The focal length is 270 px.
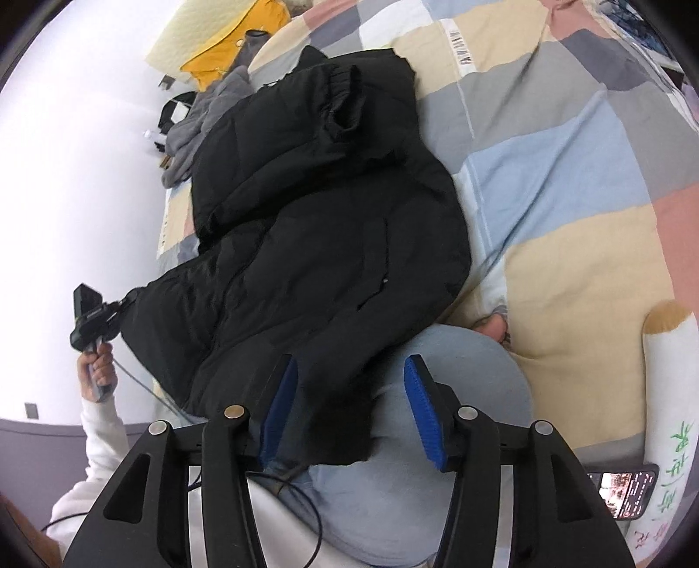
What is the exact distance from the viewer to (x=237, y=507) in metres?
0.04

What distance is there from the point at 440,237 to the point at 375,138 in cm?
14.5

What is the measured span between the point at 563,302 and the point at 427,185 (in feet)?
0.60

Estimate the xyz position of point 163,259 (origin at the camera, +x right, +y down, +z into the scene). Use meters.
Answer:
(-0.707, -0.121, 0.857)

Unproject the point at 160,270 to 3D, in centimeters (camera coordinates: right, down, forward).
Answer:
(-71.9, -8.1, 85.9)

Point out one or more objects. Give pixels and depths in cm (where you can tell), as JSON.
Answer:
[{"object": "jacket", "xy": [315, 209], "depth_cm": 32.0}, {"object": "white bolster", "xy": [668, 393]}, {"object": "phone", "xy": [624, 489]}]

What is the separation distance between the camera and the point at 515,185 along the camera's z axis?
8.97 inches

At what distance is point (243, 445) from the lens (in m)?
0.06

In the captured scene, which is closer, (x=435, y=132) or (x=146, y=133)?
(x=435, y=132)

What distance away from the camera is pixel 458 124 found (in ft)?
0.88

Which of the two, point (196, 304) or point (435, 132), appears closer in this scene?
point (435, 132)

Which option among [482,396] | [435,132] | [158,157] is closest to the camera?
[482,396]

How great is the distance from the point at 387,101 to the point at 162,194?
166.8 cm

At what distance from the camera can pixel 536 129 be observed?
20.8cm

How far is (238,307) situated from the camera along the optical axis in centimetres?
33.9

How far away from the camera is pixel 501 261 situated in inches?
9.27

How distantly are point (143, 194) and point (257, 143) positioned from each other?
1492mm

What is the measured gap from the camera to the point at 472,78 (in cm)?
25.7
